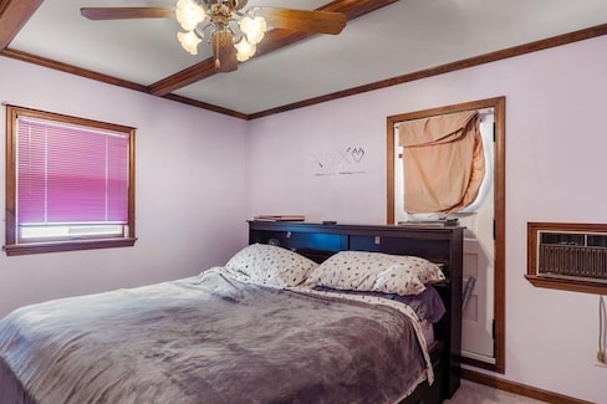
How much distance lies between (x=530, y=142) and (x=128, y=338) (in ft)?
9.21

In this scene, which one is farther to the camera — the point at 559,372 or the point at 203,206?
the point at 203,206

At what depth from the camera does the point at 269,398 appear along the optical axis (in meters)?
1.19

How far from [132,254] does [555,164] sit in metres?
3.45

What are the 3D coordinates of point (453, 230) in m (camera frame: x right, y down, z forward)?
(1.04, 0.20, 2.55)

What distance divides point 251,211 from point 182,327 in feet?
8.75

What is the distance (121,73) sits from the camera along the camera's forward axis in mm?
3051

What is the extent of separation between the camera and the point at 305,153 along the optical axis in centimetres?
388

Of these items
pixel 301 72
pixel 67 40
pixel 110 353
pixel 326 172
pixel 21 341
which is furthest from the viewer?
pixel 326 172

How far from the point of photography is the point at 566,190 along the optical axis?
2.48 metres

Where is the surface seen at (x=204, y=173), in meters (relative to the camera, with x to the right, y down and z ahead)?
(-1.09, -0.31, 3.90)

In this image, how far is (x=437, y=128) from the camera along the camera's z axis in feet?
9.76

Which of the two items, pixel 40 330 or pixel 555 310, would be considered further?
pixel 555 310

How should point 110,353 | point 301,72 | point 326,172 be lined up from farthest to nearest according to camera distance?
point 326,172 > point 301,72 > point 110,353

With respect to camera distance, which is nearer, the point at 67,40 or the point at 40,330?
the point at 40,330

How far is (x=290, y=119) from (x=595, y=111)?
8.58 ft

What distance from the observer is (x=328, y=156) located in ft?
12.1

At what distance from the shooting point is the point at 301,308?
6.94ft

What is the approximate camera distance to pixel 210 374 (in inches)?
49.0

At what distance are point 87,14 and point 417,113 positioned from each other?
2468 millimetres

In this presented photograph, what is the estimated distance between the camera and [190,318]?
190cm

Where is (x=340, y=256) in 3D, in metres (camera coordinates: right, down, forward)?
(0.27, 0.41, 2.71)

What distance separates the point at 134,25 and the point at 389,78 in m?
2.08
